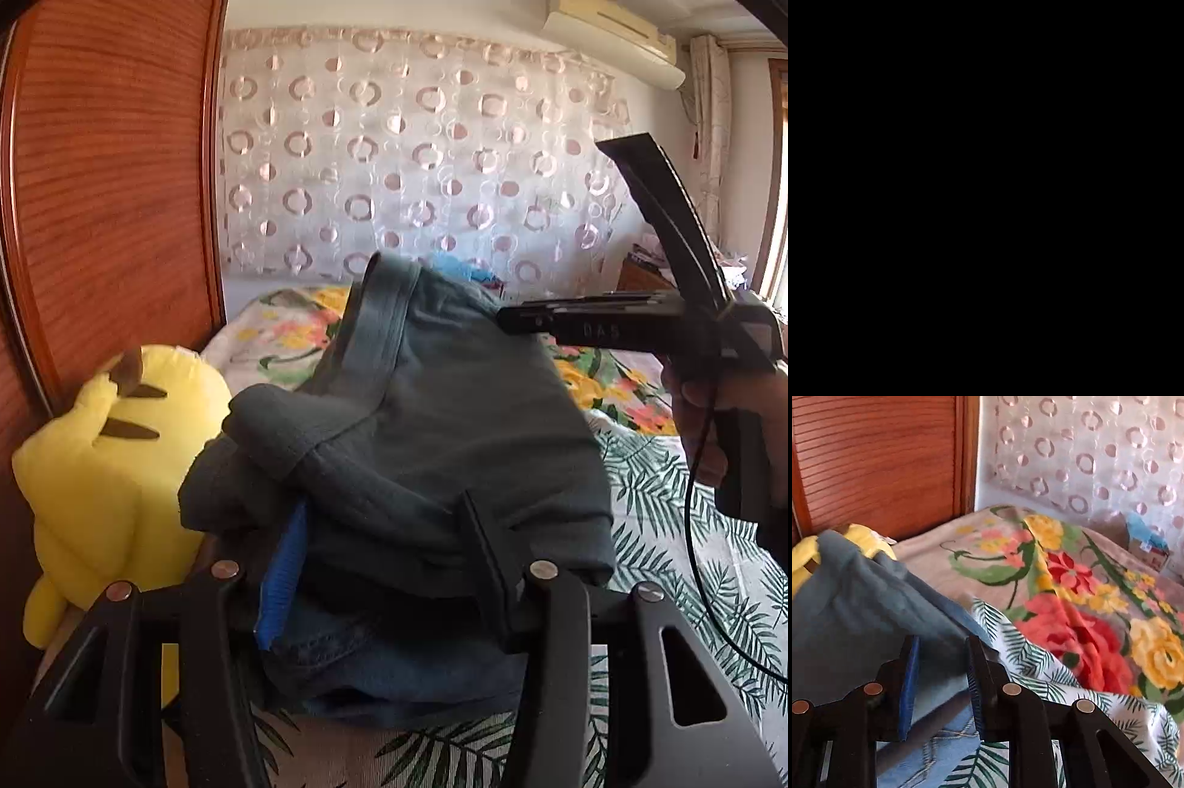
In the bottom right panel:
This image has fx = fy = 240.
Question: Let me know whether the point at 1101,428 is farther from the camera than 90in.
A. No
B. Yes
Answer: A

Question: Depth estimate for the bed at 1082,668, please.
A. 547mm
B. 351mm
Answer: A

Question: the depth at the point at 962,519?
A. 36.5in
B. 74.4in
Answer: A

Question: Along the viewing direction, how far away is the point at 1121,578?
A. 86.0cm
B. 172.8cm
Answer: A

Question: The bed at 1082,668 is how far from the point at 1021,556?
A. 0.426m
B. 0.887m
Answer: A

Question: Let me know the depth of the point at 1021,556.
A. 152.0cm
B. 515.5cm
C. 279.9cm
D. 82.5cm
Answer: D

